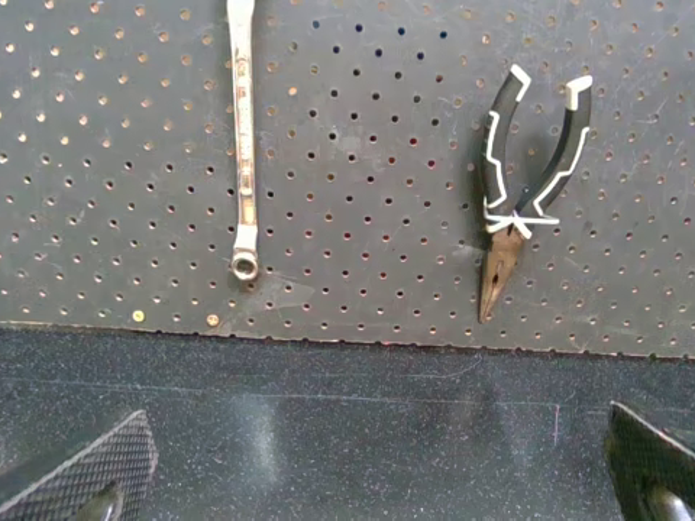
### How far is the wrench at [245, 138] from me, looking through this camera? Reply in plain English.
29.0 centimeters from the camera.

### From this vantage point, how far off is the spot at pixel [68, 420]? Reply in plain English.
I'd say 27.2 centimeters.

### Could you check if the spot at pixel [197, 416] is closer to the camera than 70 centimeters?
Yes.

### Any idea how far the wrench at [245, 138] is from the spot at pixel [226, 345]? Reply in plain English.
About 14.2 centimeters, straight-line.

